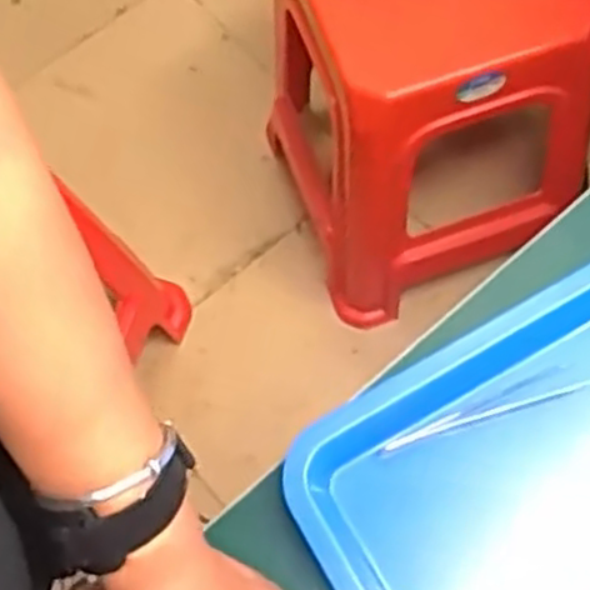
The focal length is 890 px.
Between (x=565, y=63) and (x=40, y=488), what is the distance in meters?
0.78

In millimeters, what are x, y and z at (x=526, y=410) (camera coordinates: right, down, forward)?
(139, 69, 518)

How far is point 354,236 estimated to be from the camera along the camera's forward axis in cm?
121.5

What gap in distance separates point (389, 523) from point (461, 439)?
68mm

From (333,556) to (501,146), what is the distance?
1178mm

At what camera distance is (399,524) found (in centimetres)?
53.1

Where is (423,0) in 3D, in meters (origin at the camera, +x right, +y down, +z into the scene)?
(0.140, -0.314, 0.969)

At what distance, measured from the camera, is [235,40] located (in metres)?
1.57

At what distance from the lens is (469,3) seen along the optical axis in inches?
37.57

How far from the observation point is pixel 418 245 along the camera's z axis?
1178mm

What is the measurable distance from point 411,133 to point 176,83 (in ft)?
2.39

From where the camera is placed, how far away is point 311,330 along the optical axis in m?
1.37

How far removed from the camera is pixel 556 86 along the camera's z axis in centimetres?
98.6

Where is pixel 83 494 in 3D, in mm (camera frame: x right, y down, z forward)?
(-87, 83, 374)

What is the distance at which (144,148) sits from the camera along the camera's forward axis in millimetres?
1568

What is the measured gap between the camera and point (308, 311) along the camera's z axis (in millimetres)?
1372

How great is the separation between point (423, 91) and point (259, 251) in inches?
21.06
